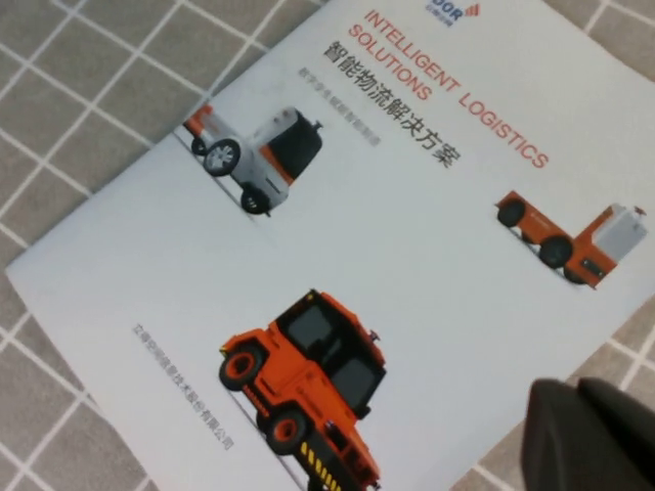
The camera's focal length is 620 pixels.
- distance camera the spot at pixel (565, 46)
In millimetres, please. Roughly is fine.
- 309 mm
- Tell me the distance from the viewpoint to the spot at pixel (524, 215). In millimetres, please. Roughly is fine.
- 284 mm
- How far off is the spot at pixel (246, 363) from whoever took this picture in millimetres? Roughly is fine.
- 277 mm
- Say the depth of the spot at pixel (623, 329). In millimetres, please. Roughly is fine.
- 272 mm
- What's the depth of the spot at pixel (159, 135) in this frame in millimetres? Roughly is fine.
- 324 mm
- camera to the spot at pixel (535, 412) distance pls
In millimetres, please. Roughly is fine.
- 113 mm
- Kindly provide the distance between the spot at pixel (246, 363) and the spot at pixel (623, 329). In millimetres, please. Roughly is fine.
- 166 mm
